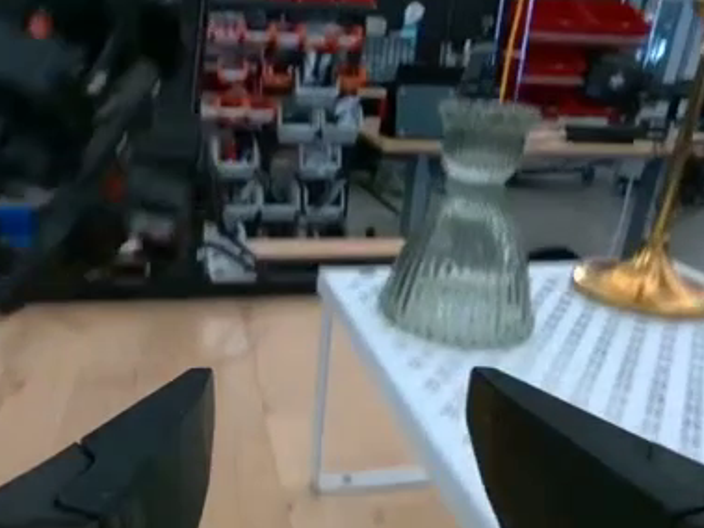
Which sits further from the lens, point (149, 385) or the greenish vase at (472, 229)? point (149, 385)
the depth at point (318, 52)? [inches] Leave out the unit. 84.6
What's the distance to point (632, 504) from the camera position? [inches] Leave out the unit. 2.6
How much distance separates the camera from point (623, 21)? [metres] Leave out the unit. 4.550
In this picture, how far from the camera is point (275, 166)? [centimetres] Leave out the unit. 227.1
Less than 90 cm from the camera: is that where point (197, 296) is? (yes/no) Yes.
